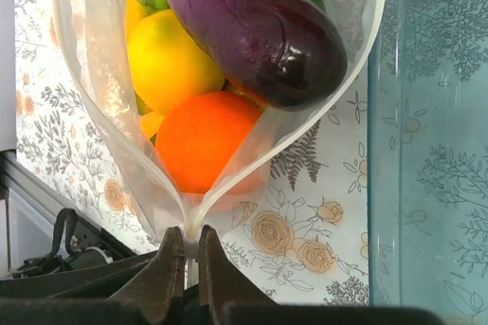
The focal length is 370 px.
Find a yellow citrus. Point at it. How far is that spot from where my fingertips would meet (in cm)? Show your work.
Where the fingertips would meet: at (193, 237), depth: about 14.9 cm
Yellow citrus: at (172, 71), depth: about 22.3 cm
Forward = object depth - fingertip depth = 22.3 - 14.9 = 7.4 cm
Right of the fingertips: about -1.3 cm
Down from the fingertips: about -9.0 cm
Distance = sqrt(forward^2 + right^2 + down^2) = sqrt(7.4^2 + (-1.3)^2 + (-9.0)^2) = 11.7 cm
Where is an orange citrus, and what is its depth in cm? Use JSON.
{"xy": [202, 133], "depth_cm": 21.3}
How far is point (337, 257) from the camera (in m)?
0.281
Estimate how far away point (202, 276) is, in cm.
9.6
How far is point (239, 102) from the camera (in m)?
0.213
